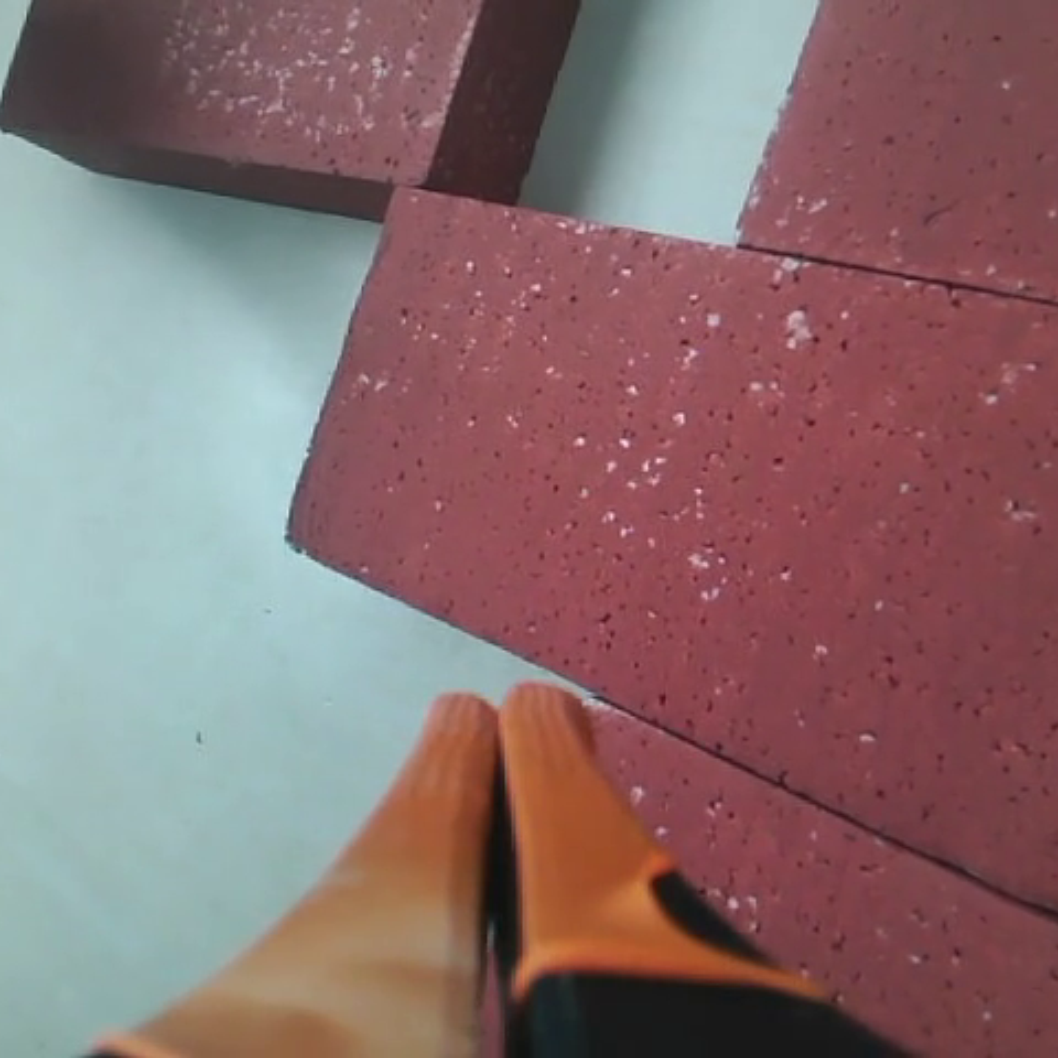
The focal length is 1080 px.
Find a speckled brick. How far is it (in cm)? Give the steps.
Position in the image: (876, 534)
Edge pixels: (696, 742), (853, 272)
Size in the image = √((853 - 696)² + (742 - 272)²) = 496 px
Actual size ≈ 11.6 cm
Distance = focal length × actual size / size in the image = 1080 × 11.6 / 496 = 25.3 cm
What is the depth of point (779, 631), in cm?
25.0
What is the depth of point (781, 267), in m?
0.264
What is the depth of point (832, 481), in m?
0.250
